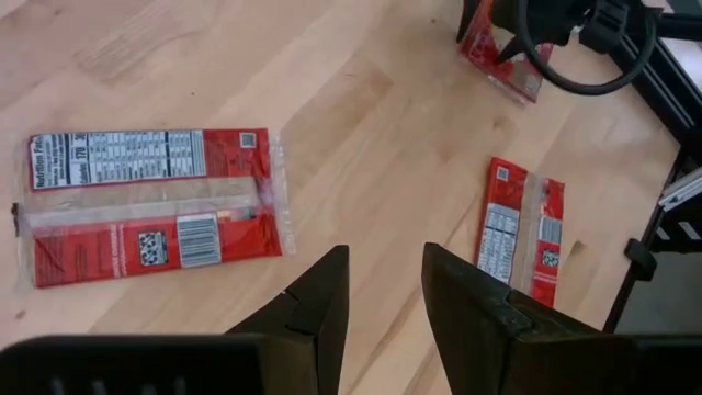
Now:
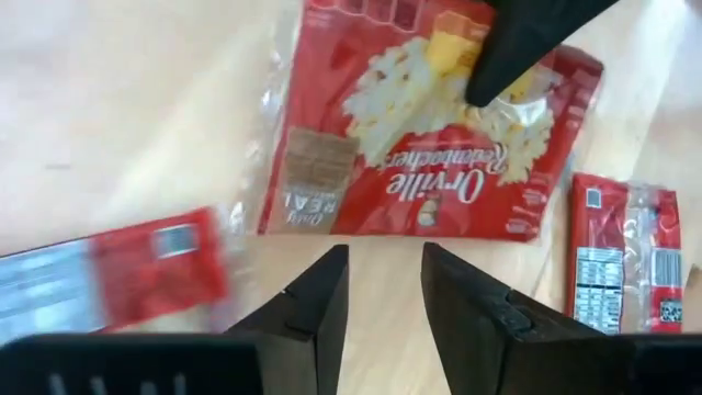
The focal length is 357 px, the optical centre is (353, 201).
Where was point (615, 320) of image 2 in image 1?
[509, 255]
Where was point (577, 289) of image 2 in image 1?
[485, 229]
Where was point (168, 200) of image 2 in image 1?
[243, 121]
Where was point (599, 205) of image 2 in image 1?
[506, 179]
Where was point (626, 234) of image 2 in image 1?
[524, 202]
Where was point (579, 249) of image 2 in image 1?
[490, 204]
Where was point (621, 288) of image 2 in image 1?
[515, 235]
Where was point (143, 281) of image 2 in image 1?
[227, 157]
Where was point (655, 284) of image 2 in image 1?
[541, 239]
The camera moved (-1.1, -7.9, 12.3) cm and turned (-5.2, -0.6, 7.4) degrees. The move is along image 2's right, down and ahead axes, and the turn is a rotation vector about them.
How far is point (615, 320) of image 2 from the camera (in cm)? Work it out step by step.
Match in image 1: (509, 255)
Lens distortion: small
Corrected for the turn = (509, 255) rotated by (5.2, 0.6, -7.4) degrees = (516, 202)
Parallax in y = 202 − 320 = -118 px
Pixels from centre = 202 − 201 = 1 px
Depth = (focal length × move down − pixels from centre × move ahead) ÷ parallax = (357 × (-7.9) − 1 × 12.3) ÷ (-118) = (-2820.3 − 12.3) ÷ (-118) = -2832.6 ÷ (-118) = 24.0 cm
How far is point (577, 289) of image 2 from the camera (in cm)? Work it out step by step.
Match in image 1: (485, 229)
Lens distortion: small
Corrected for the turn = (485, 229) rotated by (5.2, 0.6, -7.4) degrees = (490, 179)
Parallax in y = 179 − 289 = -110 px
Pixels from centre = 179 − 201 = -22 px
Depth = (focal length × move down − pixels from centre × move ahead) ÷ parallax = (357 × (-7.9) − (-22) × 12.3) ÷ (-110) = (-2820.3 − (-270.6)) ÷ (-110) = -2549.7 ÷ (-110) = 23.2 cm
